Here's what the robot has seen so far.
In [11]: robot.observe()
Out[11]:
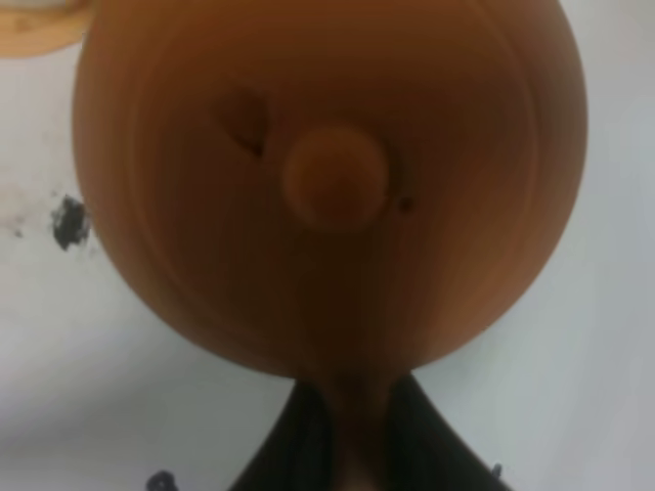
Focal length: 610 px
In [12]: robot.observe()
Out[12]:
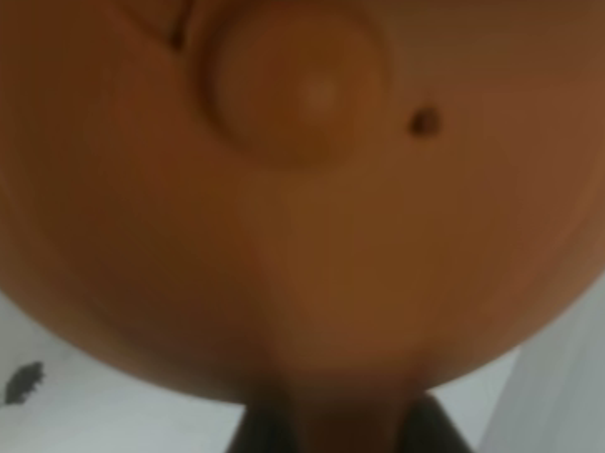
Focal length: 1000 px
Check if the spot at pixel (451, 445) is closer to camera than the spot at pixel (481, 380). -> Yes
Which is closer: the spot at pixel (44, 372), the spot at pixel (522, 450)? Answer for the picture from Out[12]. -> The spot at pixel (44, 372)
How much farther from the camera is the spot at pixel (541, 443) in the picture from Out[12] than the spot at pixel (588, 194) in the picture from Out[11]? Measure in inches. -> 7.3 inches
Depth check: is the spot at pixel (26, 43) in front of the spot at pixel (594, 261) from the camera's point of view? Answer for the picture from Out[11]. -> Yes
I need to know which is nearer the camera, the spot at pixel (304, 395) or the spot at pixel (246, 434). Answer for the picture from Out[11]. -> The spot at pixel (304, 395)
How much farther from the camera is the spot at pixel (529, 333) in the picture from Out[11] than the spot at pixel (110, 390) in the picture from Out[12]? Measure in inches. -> 2.4 inches
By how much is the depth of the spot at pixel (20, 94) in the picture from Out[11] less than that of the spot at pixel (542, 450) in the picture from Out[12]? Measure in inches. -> 13.4 inches
